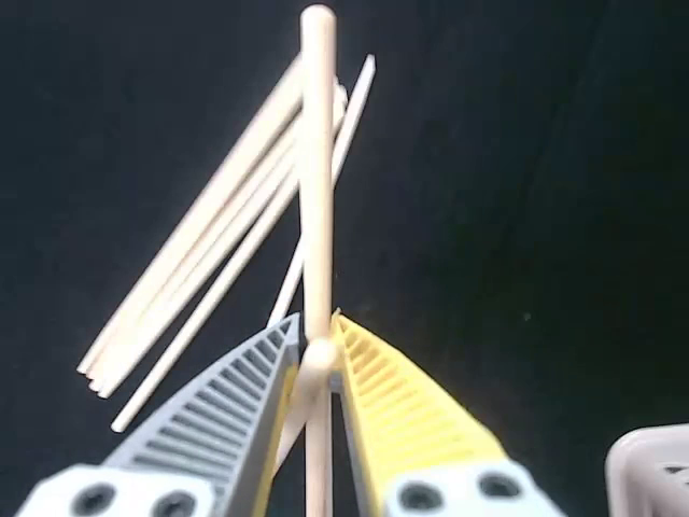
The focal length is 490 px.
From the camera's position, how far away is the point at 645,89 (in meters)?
0.233

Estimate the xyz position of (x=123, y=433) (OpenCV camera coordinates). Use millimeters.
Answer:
(-109, 93, 255)

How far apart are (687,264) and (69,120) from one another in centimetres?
31.4

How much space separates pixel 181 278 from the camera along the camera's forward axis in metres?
0.250

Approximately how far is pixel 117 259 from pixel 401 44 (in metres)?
0.178

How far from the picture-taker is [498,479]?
7.7 centimetres

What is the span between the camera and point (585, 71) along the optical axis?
0.234m

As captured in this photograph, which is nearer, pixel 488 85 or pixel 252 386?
pixel 252 386

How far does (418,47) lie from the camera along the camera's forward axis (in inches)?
9.40

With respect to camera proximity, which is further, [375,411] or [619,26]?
[619,26]

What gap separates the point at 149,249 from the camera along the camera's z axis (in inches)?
9.89

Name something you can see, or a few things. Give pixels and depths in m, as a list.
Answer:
- loose chopsticks (204, 248): 0.249 m

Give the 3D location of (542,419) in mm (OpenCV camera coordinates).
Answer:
(103, 82, 242)

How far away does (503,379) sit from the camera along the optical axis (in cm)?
24.2

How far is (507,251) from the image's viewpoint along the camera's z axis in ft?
0.788

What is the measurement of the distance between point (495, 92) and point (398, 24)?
5.7 cm

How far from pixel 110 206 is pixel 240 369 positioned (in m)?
0.174
